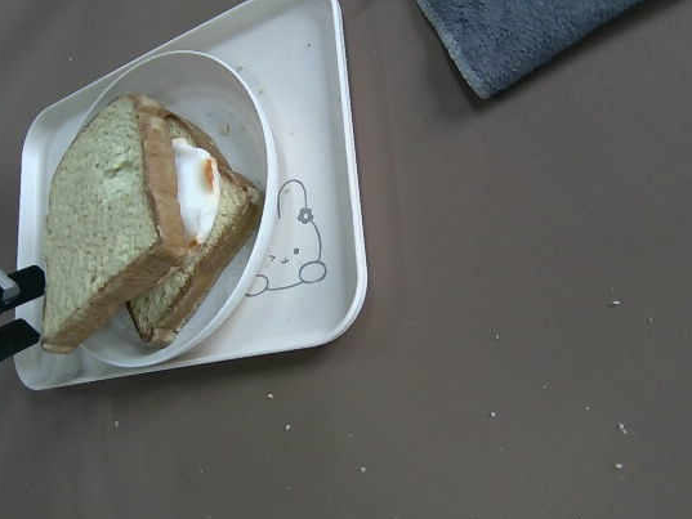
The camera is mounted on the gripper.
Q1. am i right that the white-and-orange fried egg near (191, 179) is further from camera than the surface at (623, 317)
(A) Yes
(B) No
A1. (A)

